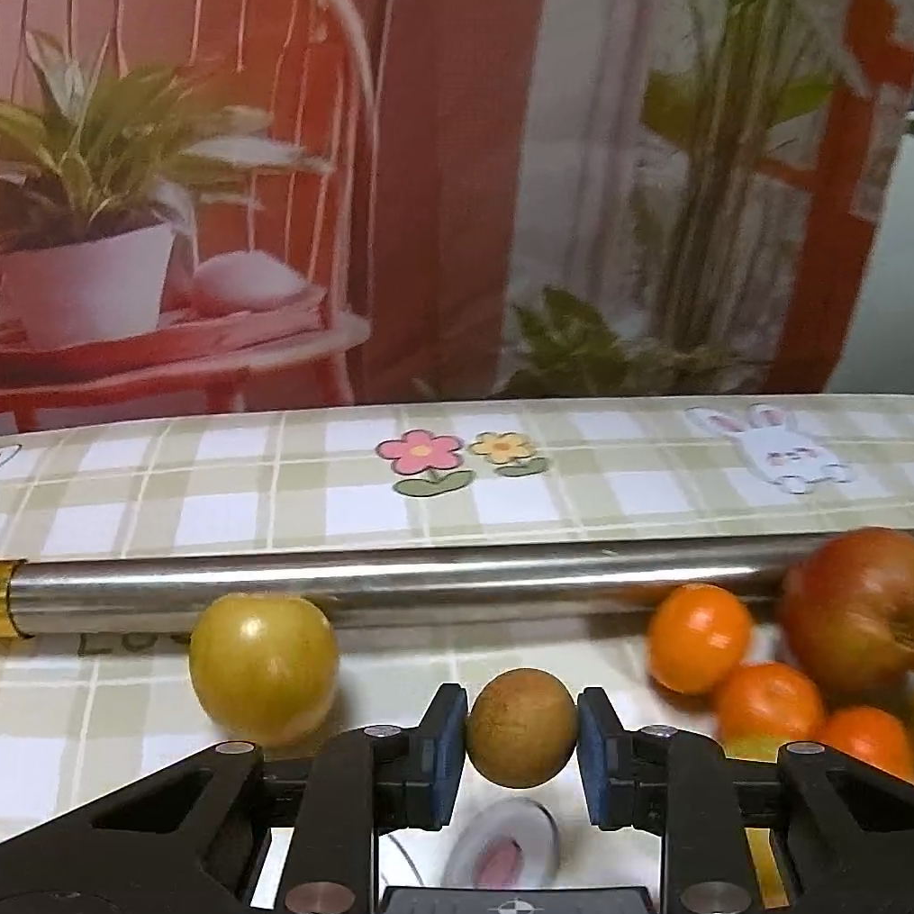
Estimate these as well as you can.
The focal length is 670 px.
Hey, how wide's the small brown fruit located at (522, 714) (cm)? Something like 2.3 cm.
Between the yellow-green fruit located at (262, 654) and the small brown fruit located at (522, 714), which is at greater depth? The yellow-green fruit, I'd say.
